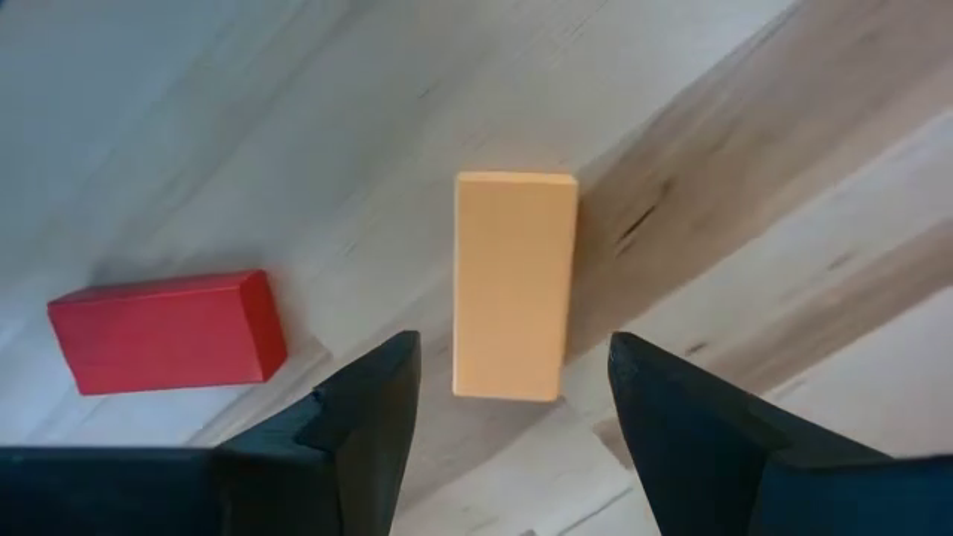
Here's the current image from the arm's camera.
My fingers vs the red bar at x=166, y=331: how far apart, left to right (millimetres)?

left: 100 mm

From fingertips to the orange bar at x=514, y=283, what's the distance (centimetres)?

roughly 2.2 cm

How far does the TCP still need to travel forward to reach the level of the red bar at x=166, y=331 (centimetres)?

roughly 2.6 cm

